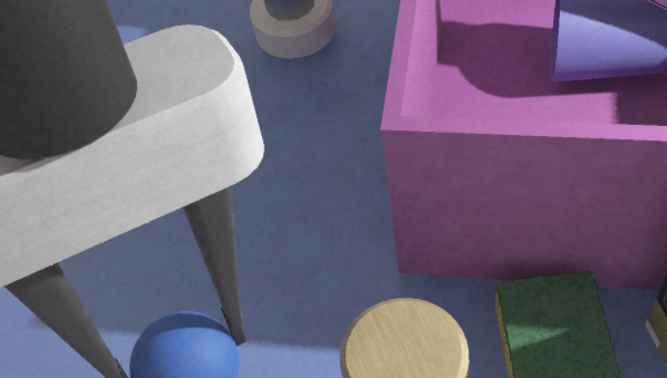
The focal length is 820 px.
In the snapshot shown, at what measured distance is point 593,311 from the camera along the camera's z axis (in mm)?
540

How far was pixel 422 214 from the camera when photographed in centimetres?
54.5

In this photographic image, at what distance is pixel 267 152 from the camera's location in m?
0.701

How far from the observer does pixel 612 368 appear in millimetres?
516

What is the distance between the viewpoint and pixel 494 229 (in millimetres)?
546

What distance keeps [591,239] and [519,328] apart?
0.252 feet

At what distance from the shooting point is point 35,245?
0.303 meters

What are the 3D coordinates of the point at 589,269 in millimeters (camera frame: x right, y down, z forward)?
(181, 57, 569)

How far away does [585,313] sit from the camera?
540mm

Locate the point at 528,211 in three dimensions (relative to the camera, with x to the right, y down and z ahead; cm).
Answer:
(12.6, 1.4, 52.3)

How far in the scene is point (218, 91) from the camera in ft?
0.988

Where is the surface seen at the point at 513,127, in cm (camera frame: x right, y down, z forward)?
(10.4, -3.5, 46.7)

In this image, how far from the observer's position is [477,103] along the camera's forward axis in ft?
2.293
